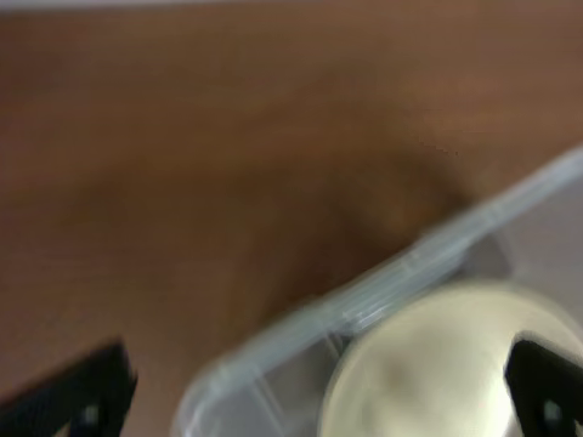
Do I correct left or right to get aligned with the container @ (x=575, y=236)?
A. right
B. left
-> A. right
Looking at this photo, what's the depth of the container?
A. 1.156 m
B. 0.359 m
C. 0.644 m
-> B. 0.359 m
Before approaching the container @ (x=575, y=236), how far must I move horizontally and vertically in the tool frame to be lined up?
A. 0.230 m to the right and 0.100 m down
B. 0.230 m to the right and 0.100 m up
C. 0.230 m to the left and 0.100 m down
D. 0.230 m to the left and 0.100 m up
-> A. 0.230 m to the right and 0.100 m down
